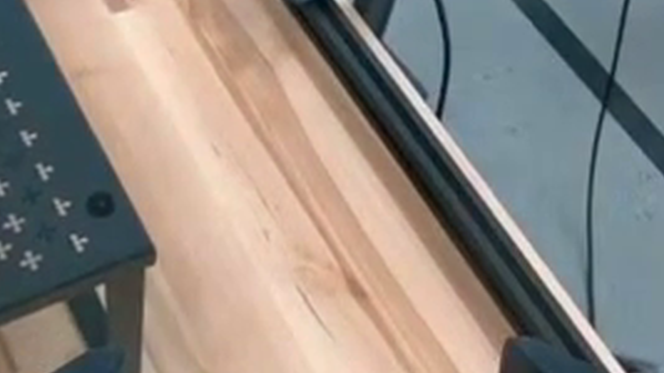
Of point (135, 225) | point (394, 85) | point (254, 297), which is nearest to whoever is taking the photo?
point (135, 225)

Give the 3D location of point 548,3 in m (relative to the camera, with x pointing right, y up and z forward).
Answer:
(0.476, 0.405, 1.881)

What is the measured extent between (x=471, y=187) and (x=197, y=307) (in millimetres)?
165

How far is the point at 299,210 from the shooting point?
449 millimetres

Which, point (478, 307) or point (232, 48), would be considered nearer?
point (478, 307)

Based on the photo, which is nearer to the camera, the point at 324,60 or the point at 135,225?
the point at 135,225

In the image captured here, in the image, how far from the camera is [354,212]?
1.493ft

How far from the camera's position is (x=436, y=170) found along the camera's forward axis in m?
0.460

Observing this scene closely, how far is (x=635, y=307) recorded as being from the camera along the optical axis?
4.846 feet

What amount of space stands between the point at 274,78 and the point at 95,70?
0.356 feet

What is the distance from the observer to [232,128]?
1.550 ft

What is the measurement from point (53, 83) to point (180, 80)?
0.617 feet

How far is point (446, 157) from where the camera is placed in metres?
0.466

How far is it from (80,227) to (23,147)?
1.56 inches

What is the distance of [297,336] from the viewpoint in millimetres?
407

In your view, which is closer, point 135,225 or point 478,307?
point 135,225

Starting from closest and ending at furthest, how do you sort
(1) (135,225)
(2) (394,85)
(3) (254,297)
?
1. (1) (135,225)
2. (3) (254,297)
3. (2) (394,85)

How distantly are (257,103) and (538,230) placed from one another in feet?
3.712

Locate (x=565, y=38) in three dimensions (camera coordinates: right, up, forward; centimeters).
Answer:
(50.0, 31.8, 182.9)

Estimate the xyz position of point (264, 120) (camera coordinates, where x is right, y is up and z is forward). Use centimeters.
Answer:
(-4.1, 3.9, 48.0)

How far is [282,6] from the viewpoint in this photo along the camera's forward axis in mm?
533

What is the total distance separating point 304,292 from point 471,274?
94mm

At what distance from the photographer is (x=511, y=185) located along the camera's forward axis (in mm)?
1574
